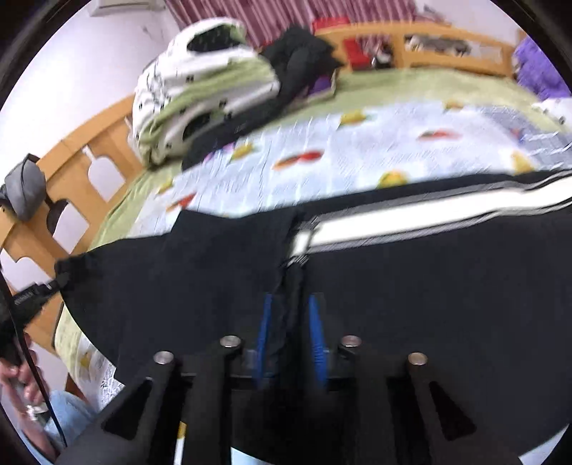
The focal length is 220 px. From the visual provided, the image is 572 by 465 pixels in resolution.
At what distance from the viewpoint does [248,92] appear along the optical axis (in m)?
0.500

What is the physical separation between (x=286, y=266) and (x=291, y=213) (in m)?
0.061

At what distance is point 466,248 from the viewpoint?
146mm

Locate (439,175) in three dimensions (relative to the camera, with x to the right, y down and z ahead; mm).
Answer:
(190, -87, 226)

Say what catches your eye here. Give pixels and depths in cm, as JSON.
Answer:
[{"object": "fruit-print sheet", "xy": [357, 142], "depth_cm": 32.3}, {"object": "black pants", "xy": [429, 271], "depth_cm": 15.1}]

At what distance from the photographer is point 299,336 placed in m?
0.156

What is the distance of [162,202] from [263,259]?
0.389 m

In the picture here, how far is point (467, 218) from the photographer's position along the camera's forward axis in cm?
16.3

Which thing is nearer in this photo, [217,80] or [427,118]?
[427,118]

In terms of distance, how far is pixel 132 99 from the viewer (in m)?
0.637

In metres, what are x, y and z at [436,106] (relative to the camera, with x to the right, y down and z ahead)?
(0.321, -0.302, 0.335)

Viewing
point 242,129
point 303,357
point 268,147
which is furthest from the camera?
point 242,129

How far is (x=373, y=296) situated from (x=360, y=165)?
198 mm

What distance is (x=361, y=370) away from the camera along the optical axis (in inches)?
2.51

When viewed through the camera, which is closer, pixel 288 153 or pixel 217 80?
pixel 288 153

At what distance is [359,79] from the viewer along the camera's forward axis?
0.643 m

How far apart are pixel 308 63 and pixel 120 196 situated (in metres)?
0.822

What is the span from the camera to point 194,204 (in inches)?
14.64
